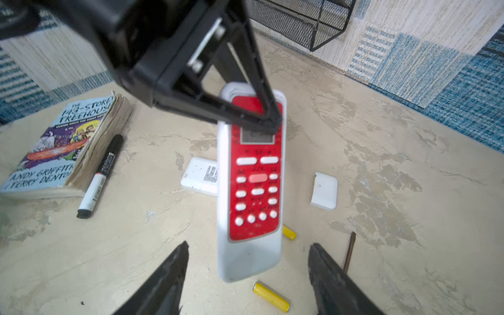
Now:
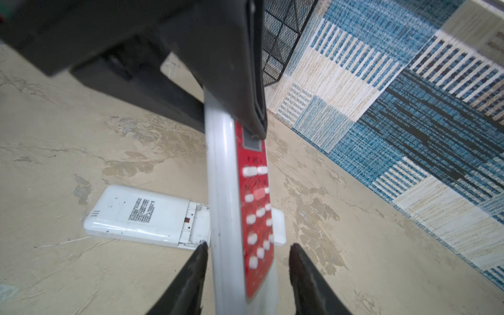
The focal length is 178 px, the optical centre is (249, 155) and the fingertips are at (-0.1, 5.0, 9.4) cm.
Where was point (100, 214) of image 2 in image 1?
[188, 176]
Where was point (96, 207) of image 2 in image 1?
[186, 172]
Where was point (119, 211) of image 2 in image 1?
[198, 175]
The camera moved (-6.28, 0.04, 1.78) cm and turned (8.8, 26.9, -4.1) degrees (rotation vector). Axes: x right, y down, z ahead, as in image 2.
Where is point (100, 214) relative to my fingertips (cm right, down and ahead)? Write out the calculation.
In image 1: (188, 176)
Lens distortion: small
Corrected for the turn = (188, 176) rotated by (-8.8, -26.9, 4.1) degrees = (57, 208)
Shift in x = 57 - 100 = -43 px
Pixels from centre = 57 - 249 = -192 px
Depth = (focal length * move right - pixels from centre * move ahead) / shift = (178 * (-6.28) - (-192) * 1.78) / (-43) = (-1117.84 - (-341.76)) / (-43) = -776.08 / (-43) = 18.0 cm
Right of the camera ≈ -15.1 cm
Down from the camera ≈ 5.7 cm
From the fingertips = (right, down, depth) - fingertips = (-15.1, 5.7, 18.0) - (-0.1, 5.0, 9.4) = (-15.0, 0.7, 8.6) cm
Between the fingers? no
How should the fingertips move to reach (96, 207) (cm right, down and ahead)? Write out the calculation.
In image 1: (186, 172)
Lens distortion: small
Corrected for the turn = (186, 172) rotated by (-8.8, -26.9, 4.1) degrees = (54, 202)
Shift in x = 54 - 96 = -42 px
Pixels from centre = 54 - 249 = -195 px
Depth = (focal length * move right - pixels from centre * move ahead) / shift = (178 * (-6.28) - (-195) * 1.78) / (-42) = (-1117.84 - (-347.1)) / (-42) = -770.74 / (-42) = 18.4 cm
Right of the camera ≈ -15.8 cm
Down from the camera ≈ 5.1 cm
From the fingertips = (right, down, depth) - fingertips = (-15.8, 5.1, 18.4) - (-0.1, 5.0, 9.4) = (-15.7, 0.1, 9.0) cm
Between the fingers? no
